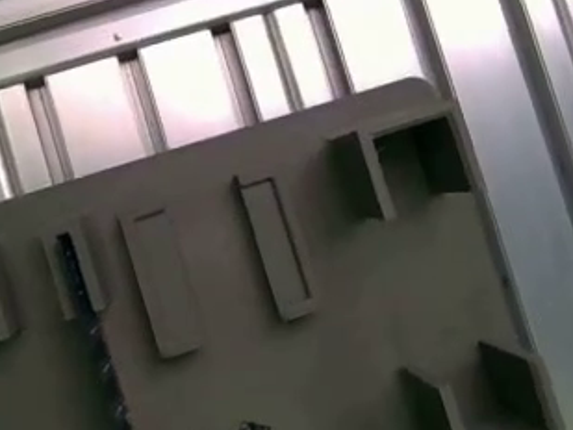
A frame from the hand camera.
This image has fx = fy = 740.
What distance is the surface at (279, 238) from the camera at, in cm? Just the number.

28.5

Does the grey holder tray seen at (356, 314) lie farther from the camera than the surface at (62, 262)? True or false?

True

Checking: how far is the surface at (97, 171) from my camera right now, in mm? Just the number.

282

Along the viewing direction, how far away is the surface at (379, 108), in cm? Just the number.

30.1

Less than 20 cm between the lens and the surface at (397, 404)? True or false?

False

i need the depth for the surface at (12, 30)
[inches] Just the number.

11.0

